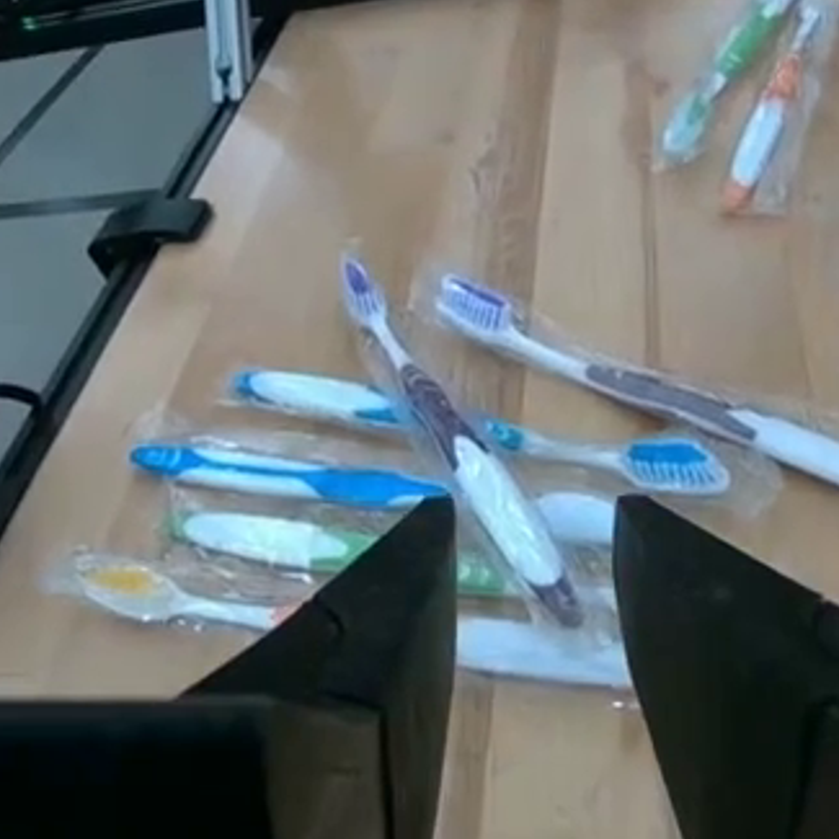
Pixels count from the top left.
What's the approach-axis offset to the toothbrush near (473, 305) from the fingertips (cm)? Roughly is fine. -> about 20 cm
